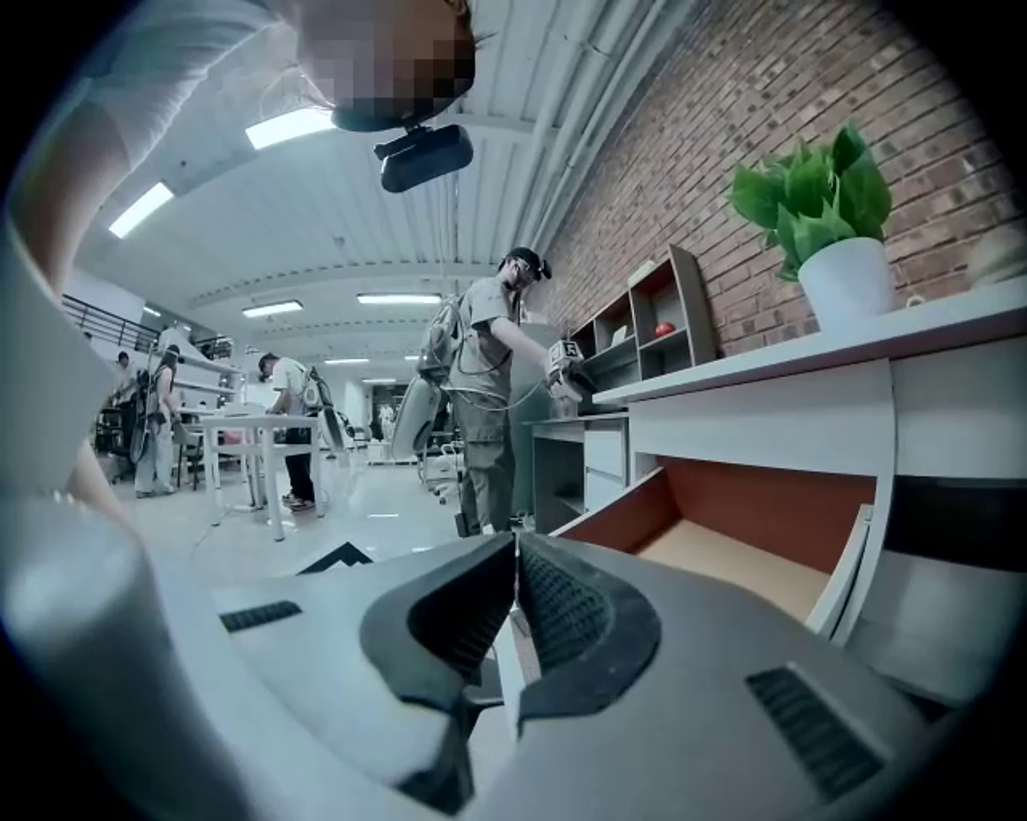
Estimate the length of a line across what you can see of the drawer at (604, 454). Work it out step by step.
True size ≈ 12.4 cm
Edge pixels: (604, 430), (604, 472)
Size in the image = 472 - 430 = 42 px
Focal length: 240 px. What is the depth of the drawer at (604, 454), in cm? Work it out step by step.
Distance = focal length · true size / size in the image = 240 · 12.4 / 42 = 70.9 cm
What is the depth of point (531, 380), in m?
1.723
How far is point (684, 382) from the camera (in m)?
0.196
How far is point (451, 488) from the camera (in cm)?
243.5
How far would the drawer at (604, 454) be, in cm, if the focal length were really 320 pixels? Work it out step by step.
Distance = focal length · true size / size in the image = 320 · 12.4 / 42 = 94.5 cm
